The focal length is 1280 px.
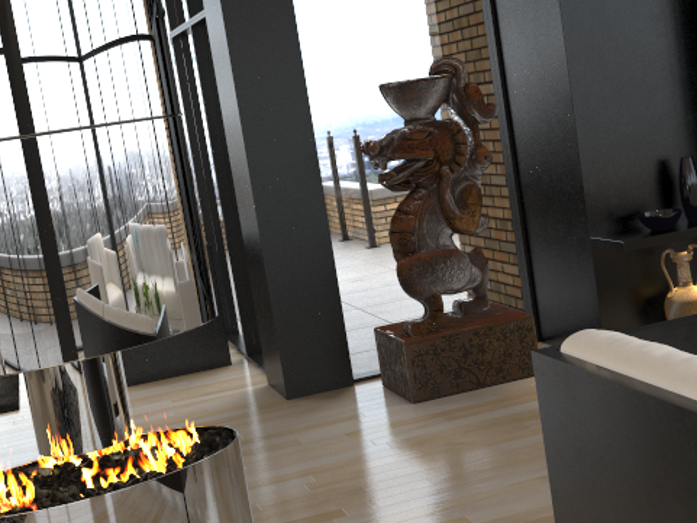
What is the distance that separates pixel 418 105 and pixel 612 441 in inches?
132

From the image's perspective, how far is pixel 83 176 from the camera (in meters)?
3.38

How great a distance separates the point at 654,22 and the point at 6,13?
12.1ft

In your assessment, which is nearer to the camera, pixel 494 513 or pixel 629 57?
pixel 494 513

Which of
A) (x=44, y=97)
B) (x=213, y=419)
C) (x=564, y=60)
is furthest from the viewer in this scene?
(x=213, y=419)

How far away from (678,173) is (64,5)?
3590 millimetres

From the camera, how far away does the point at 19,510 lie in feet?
11.2

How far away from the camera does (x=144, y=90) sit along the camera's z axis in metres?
3.51

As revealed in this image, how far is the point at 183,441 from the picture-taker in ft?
11.8

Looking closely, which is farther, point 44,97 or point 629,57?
point 629,57

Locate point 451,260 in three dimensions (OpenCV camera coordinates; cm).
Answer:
(49, -1, 611)

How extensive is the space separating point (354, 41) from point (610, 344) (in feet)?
12.6

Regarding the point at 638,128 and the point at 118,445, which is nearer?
the point at 118,445

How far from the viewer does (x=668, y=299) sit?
6025 mm

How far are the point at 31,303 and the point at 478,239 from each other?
3.84 meters

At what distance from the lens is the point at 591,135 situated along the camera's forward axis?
6.05 metres

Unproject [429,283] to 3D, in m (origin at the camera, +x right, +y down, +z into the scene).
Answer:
(0.39, 0.10, 6.08)

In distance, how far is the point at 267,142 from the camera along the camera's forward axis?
6405mm

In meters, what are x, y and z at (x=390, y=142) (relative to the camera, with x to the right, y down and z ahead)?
(0.20, -0.57, 6.09)

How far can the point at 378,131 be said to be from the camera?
6.67 meters

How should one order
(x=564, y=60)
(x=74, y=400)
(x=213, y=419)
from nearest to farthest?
(x=74, y=400), (x=564, y=60), (x=213, y=419)

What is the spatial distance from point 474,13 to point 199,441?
364 cm

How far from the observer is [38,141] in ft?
10.9
